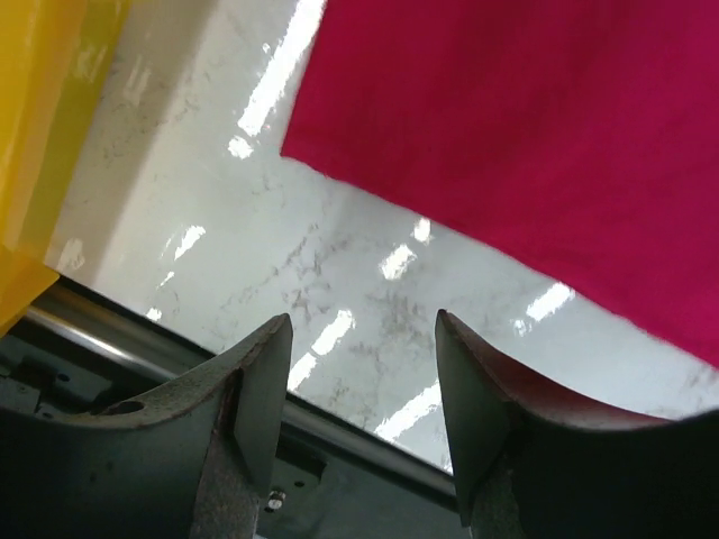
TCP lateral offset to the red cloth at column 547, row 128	6.2 cm right
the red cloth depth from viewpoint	14.6 cm
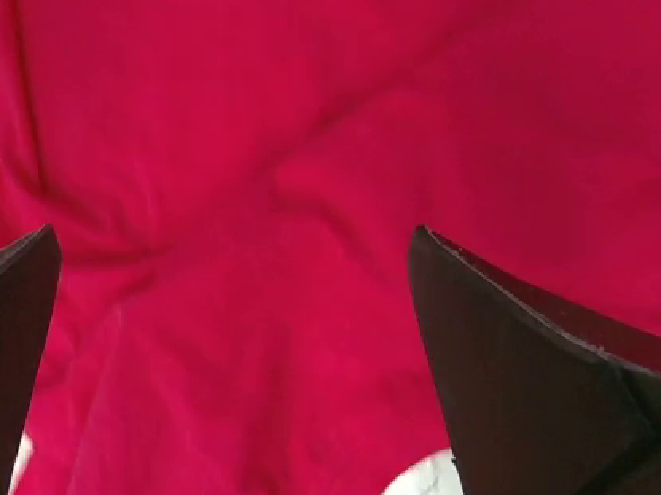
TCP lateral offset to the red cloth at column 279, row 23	2.3 cm right
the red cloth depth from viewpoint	31.1 cm
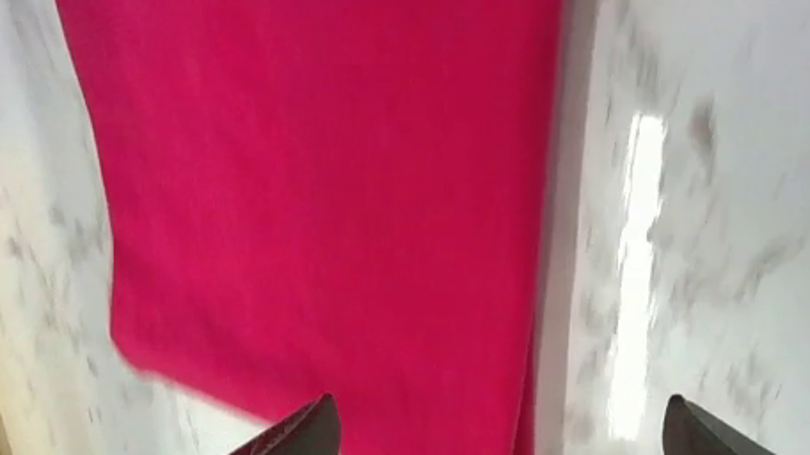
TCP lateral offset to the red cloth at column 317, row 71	6.5 cm left
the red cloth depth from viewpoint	24.7 cm
